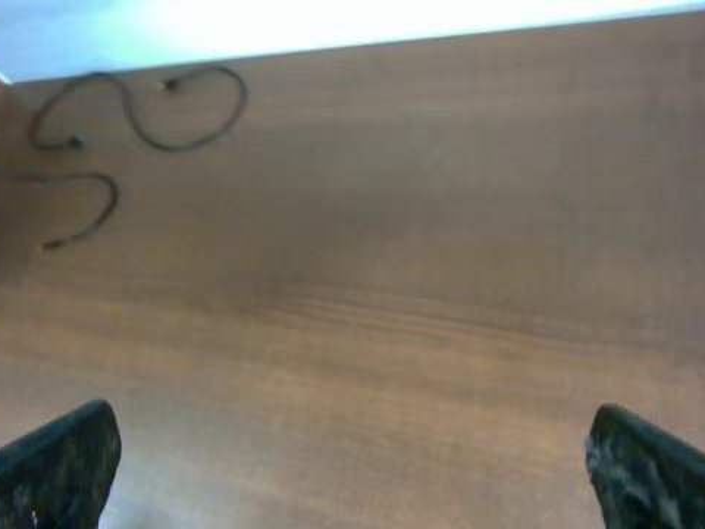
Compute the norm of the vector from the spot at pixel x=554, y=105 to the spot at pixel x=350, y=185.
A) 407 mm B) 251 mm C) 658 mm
B

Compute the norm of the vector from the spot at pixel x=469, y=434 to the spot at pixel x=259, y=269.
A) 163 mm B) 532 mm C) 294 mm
C

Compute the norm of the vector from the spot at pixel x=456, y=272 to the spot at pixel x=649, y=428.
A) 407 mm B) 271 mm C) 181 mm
A

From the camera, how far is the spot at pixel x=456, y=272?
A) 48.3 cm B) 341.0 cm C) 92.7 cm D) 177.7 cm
A

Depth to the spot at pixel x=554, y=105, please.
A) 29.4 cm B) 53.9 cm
B

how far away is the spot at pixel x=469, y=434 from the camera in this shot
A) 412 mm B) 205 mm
A

